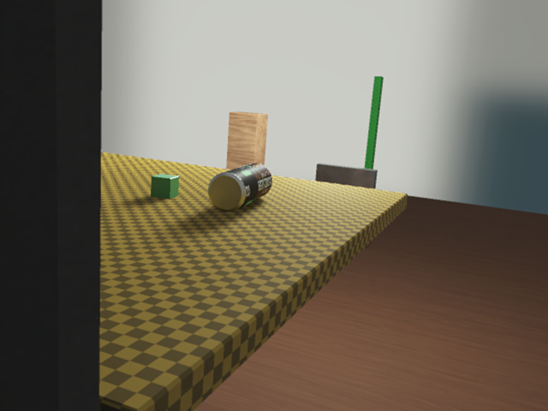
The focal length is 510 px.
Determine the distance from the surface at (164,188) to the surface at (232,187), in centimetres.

12.2

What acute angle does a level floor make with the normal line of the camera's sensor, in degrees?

11

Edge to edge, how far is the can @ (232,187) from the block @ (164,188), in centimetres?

7.1

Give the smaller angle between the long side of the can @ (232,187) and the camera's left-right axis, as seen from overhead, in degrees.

74

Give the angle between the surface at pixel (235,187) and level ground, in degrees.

89

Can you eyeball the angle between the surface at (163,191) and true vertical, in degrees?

0

